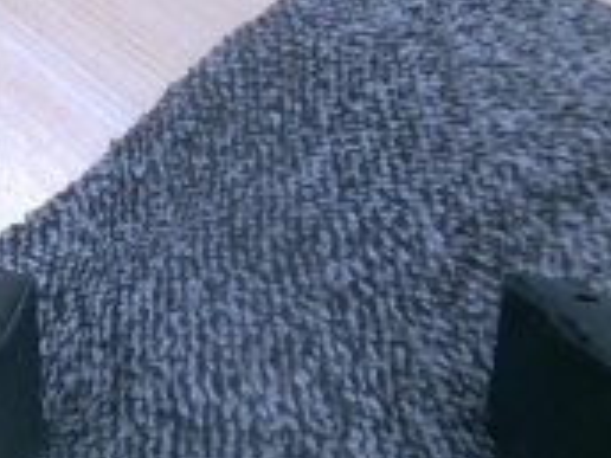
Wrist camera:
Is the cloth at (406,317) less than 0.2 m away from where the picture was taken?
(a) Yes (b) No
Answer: a
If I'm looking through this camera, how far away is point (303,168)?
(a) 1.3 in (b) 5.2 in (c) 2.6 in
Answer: b
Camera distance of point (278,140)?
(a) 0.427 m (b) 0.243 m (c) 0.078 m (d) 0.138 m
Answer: d
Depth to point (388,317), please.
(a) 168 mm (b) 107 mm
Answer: b
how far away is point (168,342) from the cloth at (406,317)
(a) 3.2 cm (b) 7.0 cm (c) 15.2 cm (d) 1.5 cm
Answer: a
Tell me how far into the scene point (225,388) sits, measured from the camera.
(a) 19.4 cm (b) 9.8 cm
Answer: b
